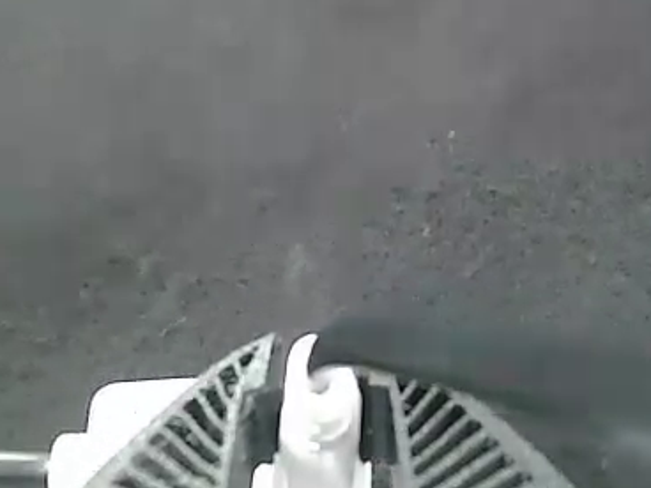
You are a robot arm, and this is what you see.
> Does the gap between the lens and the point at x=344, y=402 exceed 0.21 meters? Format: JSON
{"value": false}
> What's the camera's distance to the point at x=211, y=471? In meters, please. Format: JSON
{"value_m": 0.100}
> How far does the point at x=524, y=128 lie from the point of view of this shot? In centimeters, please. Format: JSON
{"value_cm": 17.8}
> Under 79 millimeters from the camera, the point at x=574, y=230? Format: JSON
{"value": false}
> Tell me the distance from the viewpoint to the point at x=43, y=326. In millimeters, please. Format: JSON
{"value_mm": 172}
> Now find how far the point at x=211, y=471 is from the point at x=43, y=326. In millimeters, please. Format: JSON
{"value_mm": 85}
